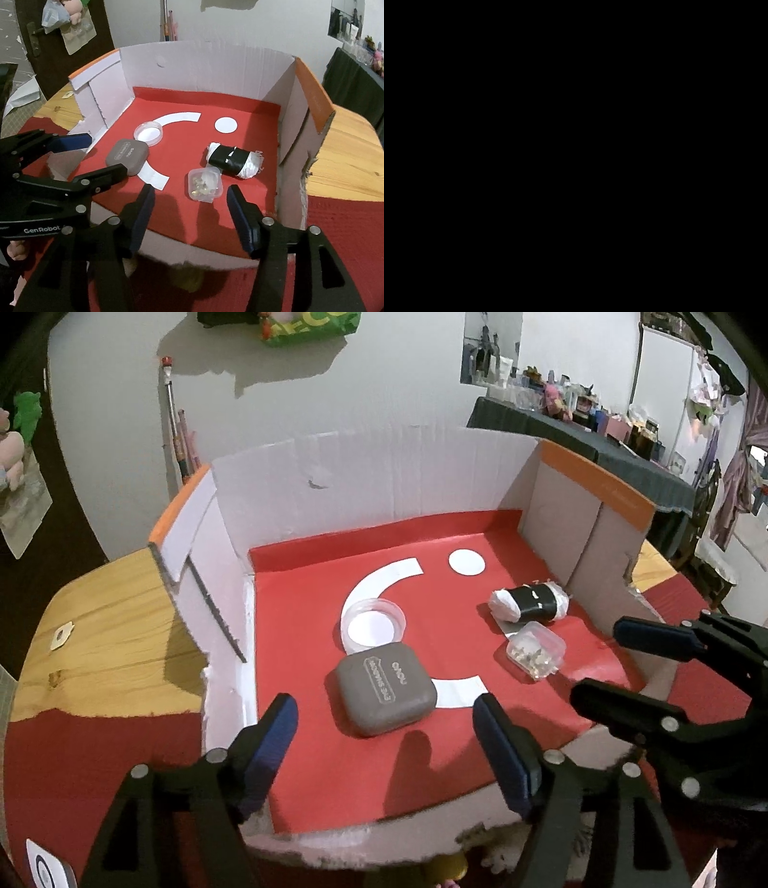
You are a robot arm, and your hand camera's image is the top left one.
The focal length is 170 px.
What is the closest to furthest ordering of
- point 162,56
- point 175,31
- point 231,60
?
point 231,60 < point 162,56 < point 175,31

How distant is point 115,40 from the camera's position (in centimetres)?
115.7

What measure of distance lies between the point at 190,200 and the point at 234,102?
0.16m

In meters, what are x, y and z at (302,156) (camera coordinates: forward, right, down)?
(0.128, 0.100, 0.002)

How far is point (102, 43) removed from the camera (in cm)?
106.4

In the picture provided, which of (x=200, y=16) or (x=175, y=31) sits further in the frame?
(x=175, y=31)

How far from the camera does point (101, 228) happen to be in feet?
0.21

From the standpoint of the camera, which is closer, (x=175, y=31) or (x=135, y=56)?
(x=135, y=56)

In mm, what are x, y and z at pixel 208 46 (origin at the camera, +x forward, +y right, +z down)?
(191, 23, -148)

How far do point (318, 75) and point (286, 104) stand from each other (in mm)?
1152

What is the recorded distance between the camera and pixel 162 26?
3.209ft

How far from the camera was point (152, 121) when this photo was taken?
0.25 meters

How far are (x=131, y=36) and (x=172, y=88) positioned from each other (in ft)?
4.38

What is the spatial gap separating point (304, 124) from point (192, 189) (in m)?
0.13

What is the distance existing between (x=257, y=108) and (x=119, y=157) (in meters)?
0.20

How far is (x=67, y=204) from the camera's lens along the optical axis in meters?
0.08

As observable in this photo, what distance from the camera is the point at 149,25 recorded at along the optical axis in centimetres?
98.6

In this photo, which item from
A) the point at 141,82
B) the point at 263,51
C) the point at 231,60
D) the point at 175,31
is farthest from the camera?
the point at 175,31

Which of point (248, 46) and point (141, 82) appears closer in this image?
point (248, 46)

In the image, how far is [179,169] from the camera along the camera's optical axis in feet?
0.64

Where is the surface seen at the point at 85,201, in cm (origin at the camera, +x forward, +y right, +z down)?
(9.4, -7.2, 3.2)

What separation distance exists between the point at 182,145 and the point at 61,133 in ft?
0.85

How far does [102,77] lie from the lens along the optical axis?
8.38 inches
